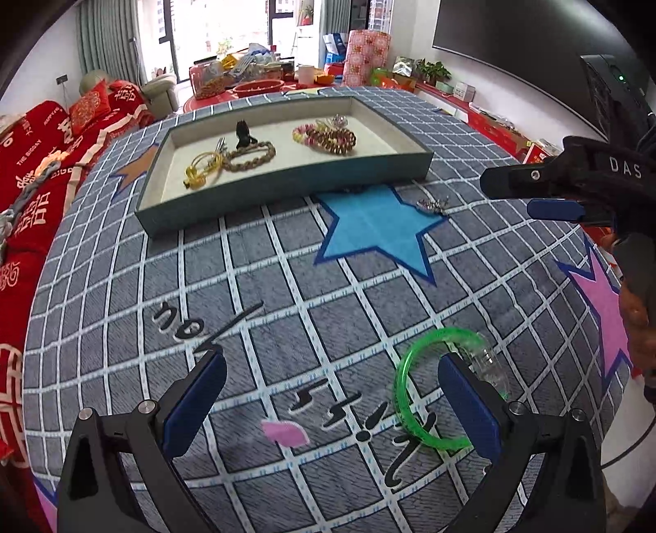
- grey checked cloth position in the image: (308, 287)
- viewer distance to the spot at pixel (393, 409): 13 cm
